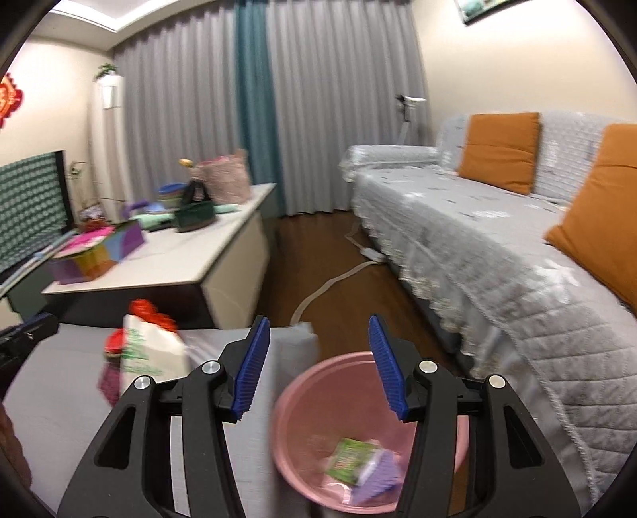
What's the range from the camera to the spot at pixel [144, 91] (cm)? 152.0cm
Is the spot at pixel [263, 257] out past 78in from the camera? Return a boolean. false
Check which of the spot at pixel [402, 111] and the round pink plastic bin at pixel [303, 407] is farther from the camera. the spot at pixel [402, 111]
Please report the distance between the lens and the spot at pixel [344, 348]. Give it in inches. 29.3in
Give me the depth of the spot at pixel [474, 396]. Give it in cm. 6.3cm
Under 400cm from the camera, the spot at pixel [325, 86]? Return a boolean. true
